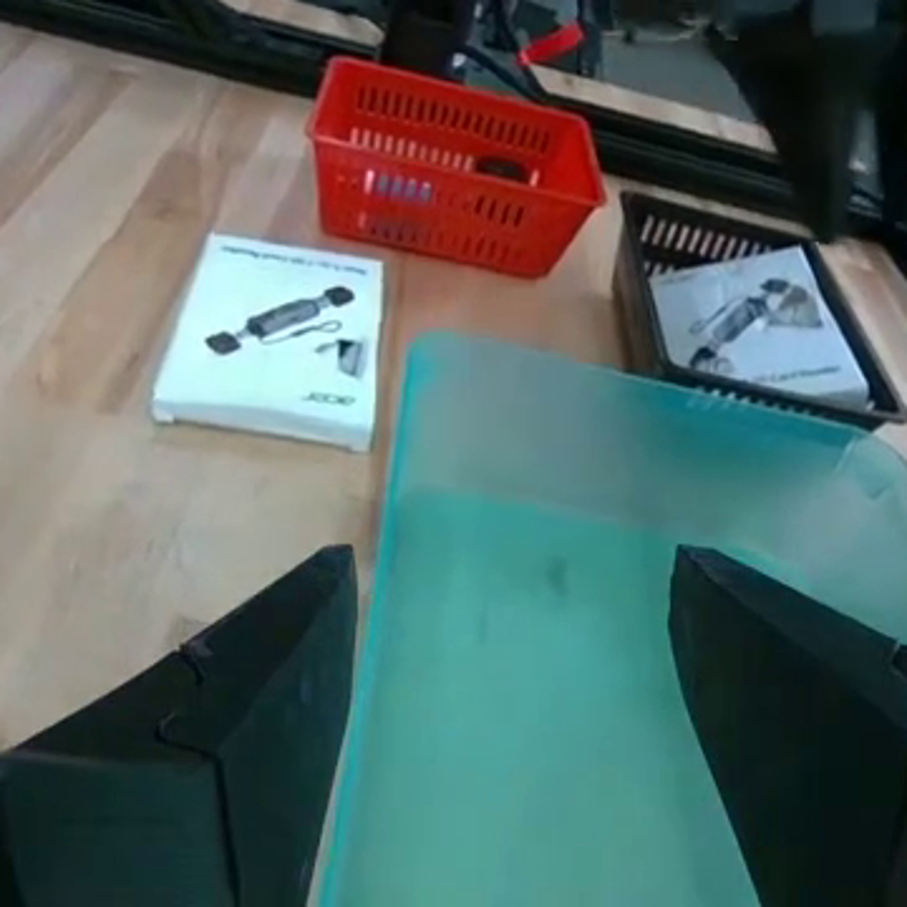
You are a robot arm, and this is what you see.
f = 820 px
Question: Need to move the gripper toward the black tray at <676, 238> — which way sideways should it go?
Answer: right

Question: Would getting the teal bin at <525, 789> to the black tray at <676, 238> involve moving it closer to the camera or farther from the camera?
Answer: farther

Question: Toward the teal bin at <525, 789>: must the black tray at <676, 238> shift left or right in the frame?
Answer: left

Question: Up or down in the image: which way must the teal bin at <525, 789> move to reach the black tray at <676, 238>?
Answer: up

